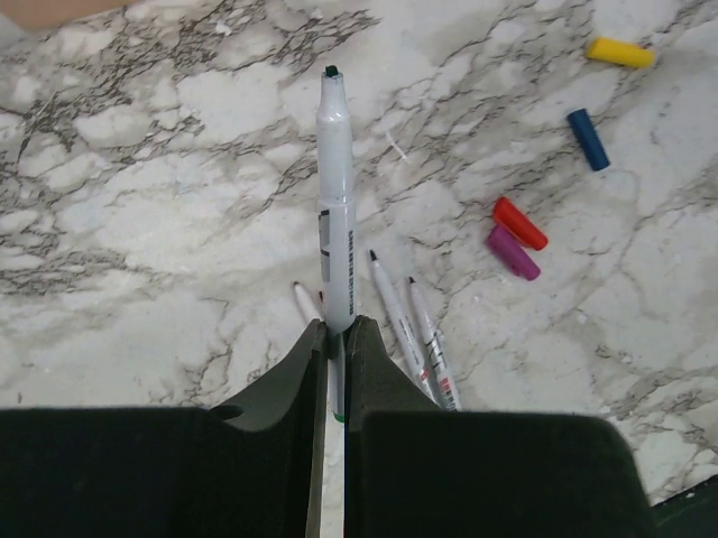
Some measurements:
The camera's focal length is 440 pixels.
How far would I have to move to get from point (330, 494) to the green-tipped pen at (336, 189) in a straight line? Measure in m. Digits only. 0.067
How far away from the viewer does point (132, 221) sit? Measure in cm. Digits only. 25.1
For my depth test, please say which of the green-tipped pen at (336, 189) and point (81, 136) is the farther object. point (81, 136)
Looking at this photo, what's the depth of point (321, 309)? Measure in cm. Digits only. 26.9
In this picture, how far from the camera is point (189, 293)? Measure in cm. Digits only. 25.8
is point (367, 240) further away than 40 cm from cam No.
